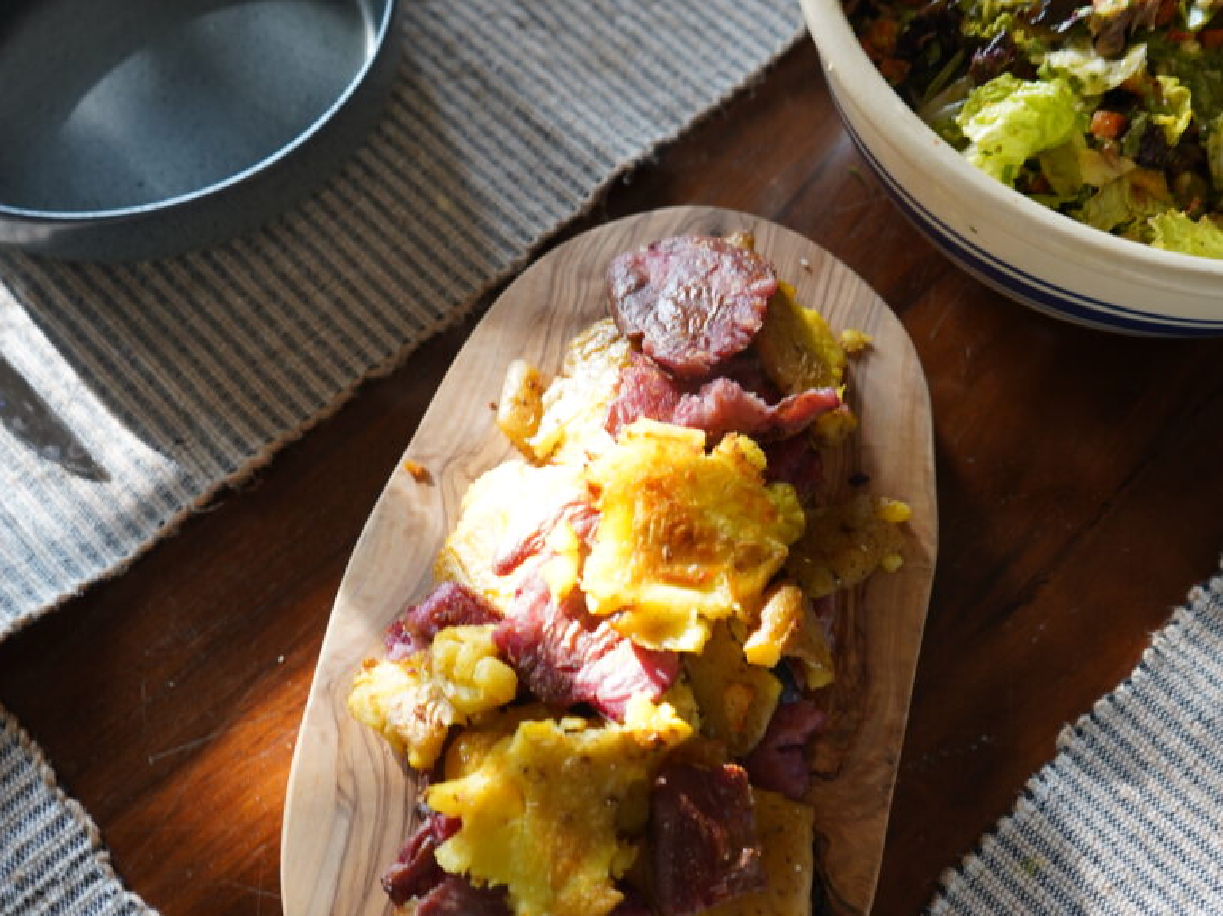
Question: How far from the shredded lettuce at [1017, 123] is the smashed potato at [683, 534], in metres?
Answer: about 0.179 m

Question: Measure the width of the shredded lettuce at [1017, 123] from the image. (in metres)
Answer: about 0.040 m

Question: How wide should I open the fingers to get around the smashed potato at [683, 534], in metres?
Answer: about 0.073 m

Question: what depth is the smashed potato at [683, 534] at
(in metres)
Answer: about 0.494 m

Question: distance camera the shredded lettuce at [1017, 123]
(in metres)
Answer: about 0.522 m

